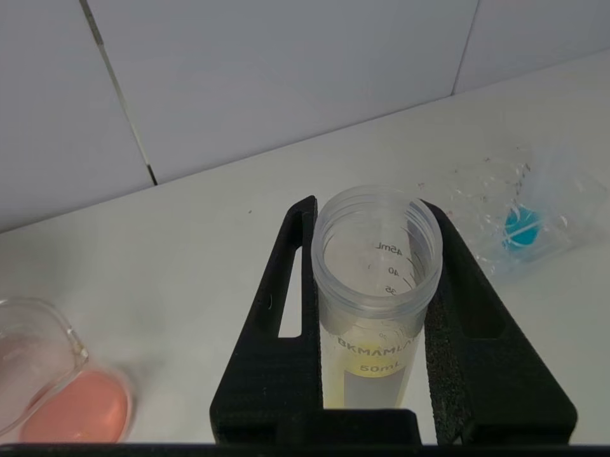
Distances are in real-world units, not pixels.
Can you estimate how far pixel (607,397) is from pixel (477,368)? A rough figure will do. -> 32 cm
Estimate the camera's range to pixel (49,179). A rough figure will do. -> 39 cm
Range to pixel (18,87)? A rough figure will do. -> 33 cm
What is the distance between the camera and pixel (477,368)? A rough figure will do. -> 7 cm
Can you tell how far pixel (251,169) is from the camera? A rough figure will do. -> 46 cm
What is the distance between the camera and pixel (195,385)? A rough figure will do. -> 31 cm
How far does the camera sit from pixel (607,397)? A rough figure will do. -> 30 cm
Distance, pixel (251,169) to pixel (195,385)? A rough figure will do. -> 24 cm
